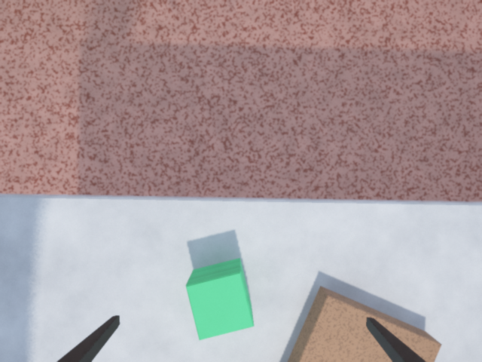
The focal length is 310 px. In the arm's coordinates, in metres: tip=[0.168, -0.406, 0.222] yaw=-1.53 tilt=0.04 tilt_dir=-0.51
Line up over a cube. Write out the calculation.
Cube: at (219, 299)
Where the gripper would land: (239, 242)
Error right in the picture ≈ -0.017 m
Error up in the picture ≈ -0.037 m
Picture right, in the arm's axes = (cos(yaw), sin(yaw)) = (cos(-1.53), sin(-1.53)) = (0.041, -0.999)
Picture up, in the arm's axes = (-sin(yaw), cos(yaw)) = (0.999, 0.041)
Move = error right × picture right + error up × picture up = -0.017 × (0.041, -0.999) + (-0.037) × (0.999, 0.041) = (-0.038, 0.015) m
Goal = tip + move = (0.168, -0.406) + (-0.038, 0.015) = (0.130, -0.391) m
Length of the move = √((-0.038)² + 0.015²) = 0.041 m
Lined up before the move (within 0.02 m)? 0.041 ≥ 0.02, so no
